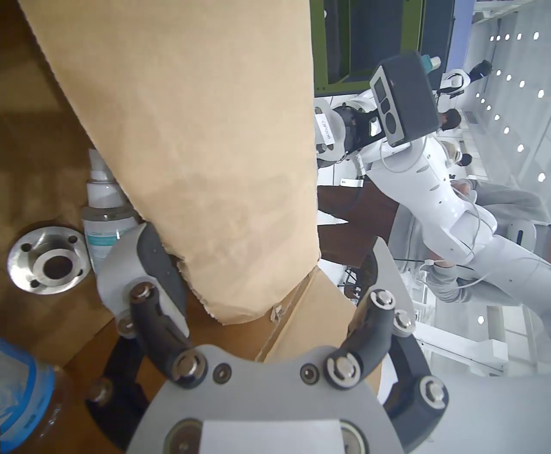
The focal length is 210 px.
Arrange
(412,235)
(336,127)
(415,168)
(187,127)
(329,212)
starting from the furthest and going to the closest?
1. (329,212)
2. (412,235)
3. (415,168)
4. (336,127)
5. (187,127)

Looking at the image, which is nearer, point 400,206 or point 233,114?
point 233,114

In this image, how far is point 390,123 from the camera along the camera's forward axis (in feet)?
0.553

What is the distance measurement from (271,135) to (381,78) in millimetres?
113

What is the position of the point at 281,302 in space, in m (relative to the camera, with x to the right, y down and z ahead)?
(0.013, 0.069, 0.193)

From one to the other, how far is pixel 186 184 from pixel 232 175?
27mm

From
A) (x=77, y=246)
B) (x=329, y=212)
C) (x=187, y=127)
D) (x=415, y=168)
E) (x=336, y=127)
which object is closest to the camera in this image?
(x=187, y=127)

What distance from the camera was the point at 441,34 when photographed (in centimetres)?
82.7

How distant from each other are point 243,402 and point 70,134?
0.201 metres

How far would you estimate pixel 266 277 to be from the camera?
169mm

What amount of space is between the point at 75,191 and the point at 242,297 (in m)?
0.156

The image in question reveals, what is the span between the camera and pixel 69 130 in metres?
0.140

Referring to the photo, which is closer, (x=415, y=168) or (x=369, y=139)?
(x=369, y=139)

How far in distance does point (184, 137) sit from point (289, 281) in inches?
5.69

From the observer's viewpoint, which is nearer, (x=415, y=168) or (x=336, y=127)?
(x=336, y=127)

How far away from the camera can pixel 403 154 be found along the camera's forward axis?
12.11 inches

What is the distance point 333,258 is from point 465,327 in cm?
411.5

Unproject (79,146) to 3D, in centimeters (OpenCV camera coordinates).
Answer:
(-14.3, -6.3, 14.7)

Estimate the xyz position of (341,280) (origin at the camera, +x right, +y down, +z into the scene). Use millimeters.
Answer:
(1722, 1200, 4777)

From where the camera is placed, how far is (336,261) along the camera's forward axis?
0.919 meters

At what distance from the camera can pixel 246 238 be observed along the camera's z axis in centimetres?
14.2

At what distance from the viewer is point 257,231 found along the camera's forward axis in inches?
5.71

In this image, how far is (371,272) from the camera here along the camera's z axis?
0.329 ft
